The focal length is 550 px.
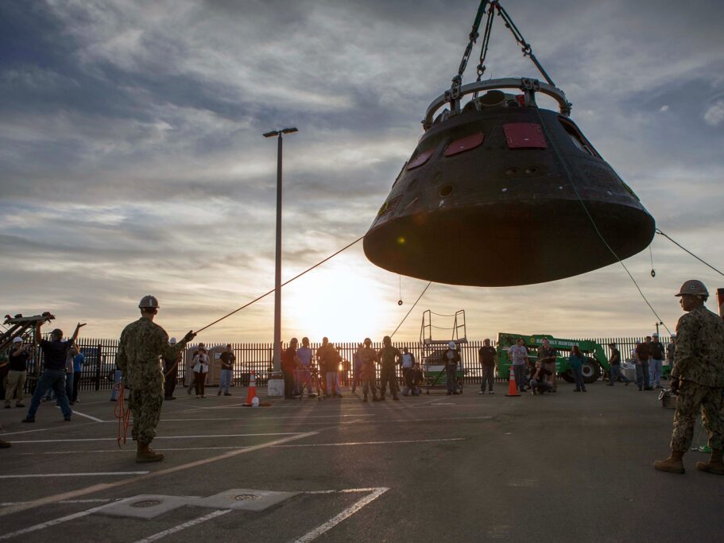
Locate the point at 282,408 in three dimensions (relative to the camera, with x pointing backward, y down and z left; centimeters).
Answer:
(-1368, 341, 198)

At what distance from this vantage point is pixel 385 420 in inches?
394

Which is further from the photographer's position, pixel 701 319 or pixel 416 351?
pixel 416 351

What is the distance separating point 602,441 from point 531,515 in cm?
379

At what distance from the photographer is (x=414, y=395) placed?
18.0 meters

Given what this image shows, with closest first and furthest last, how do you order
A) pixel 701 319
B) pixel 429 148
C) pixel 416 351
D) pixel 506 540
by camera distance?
pixel 506 540 < pixel 701 319 < pixel 429 148 < pixel 416 351

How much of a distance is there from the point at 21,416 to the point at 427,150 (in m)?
11.1

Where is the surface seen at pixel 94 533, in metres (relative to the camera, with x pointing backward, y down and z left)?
(-3.56, 1.69, 1.72)

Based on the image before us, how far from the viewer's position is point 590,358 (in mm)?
25743

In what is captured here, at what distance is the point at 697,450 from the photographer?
673 cm

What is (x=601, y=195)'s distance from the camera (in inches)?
215

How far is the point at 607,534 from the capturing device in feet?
11.0

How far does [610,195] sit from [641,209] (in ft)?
1.77

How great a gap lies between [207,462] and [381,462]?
1.95m

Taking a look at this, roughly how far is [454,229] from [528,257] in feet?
5.52

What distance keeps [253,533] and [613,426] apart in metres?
6.90

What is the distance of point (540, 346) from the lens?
85.1 feet

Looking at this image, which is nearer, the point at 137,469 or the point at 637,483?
the point at 637,483

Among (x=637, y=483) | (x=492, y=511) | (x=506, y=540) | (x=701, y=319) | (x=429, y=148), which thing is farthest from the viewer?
(x=429, y=148)

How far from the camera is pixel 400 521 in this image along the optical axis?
368cm

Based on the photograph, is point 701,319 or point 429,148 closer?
point 701,319

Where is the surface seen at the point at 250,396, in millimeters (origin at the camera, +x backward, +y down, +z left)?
(-14153, 3215, 2863)

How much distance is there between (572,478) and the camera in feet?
16.2
